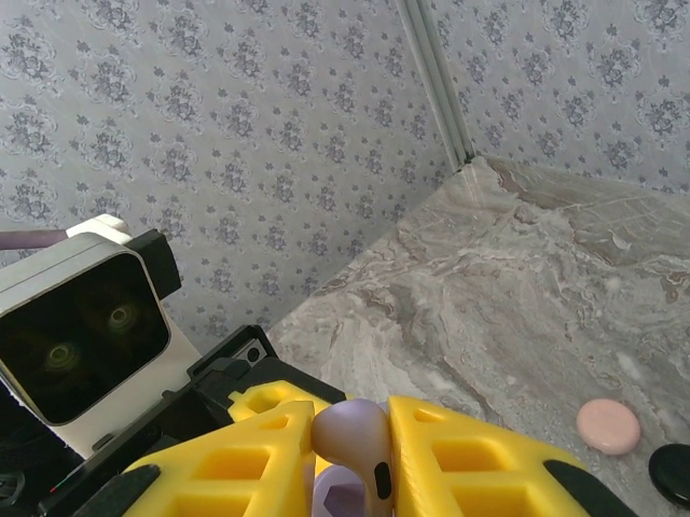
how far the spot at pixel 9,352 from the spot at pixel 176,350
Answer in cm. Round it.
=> Looks like 6 cm.
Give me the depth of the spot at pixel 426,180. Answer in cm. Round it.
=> 87 cm, roughly.
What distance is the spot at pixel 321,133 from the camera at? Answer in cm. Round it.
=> Looks like 71 cm.
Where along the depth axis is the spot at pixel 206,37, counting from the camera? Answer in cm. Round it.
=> I'd estimate 58 cm.
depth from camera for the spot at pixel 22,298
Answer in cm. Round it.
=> Somewhere near 10 cm.
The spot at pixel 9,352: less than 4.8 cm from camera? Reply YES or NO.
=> NO
